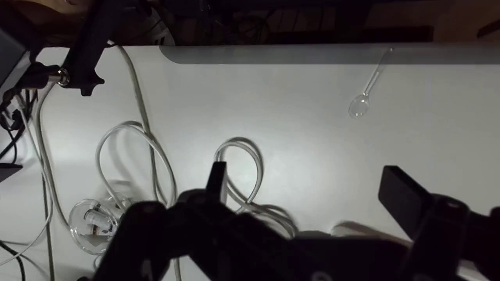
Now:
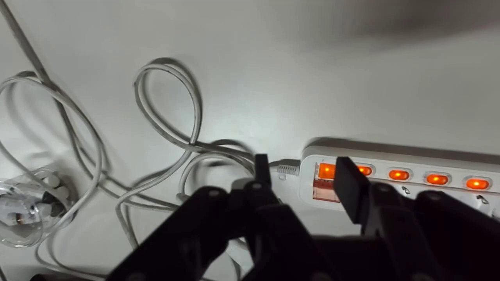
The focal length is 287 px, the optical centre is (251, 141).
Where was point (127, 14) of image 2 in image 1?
[224, 102]
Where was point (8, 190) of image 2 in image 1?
[95, 206]
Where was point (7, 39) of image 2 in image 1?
[128, 97]
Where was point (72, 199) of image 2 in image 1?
hidden
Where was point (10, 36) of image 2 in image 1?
[131, 95]
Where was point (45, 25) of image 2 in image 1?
[160, 95]
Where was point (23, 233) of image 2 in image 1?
[94, 242]
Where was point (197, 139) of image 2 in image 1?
[252, 200]
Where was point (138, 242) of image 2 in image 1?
[180, 269]
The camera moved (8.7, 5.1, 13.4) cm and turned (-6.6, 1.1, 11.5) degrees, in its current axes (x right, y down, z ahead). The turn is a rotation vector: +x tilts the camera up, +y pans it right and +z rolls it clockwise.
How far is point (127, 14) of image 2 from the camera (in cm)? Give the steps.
Same point in image 1: (224, 102)
Lens distortion: small
With the camera's turn undone = (224, 102) rotated by (6.6, -1.1, -11.5) degrees = (207, 75)
Disparity in x = 207 - 127 = 80 px
Pixels from centre = 207 - 251 = -44 px
Depth = (focal length * move right - pixels from centre * move ahead) / disparity = (287 * 8.7 - (-44) * 13.4) / 80 = (2496.9 - (-589.6)) / 80 = 3086.5 / 80 = 38.6 cm
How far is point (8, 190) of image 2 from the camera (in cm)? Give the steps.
Same point in image 1: (95, 206)
Lens distortion: small
With the camera's turn undone = (95, 206) rotated by (6.6, -1.1, -11.5) degrees = (105, 202)
Disparity in x = 105 - 8 = 97 px
Pixels from centre = 105 - 251 = -146 px
Depth = (focal length * move right - pixels from centre * move ahead) / disparity = (287 * 8.7 - (-146) * 13.4) / 97 = (2496.9 - (-1956.4)) / 97 = 4453.3 / 97 = 45.9 cm
